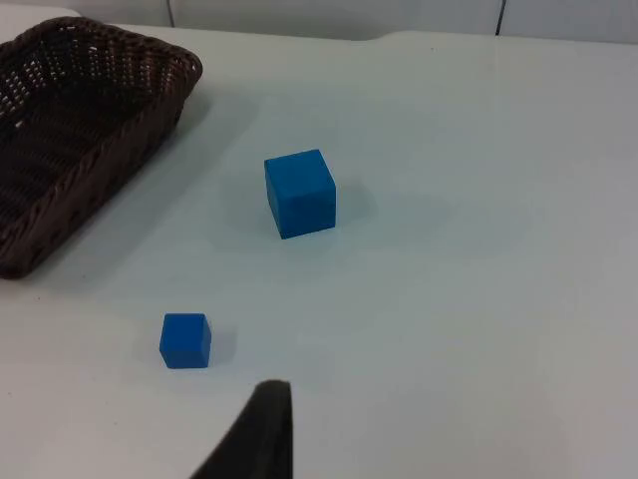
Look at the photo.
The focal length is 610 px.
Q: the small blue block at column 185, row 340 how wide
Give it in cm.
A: 3.7
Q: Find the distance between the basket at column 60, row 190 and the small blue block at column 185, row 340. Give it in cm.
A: 15.7
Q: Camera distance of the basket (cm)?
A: 46.7
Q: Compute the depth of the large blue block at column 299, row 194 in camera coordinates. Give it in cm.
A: 48.5
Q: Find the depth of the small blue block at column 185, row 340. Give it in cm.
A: 42.4
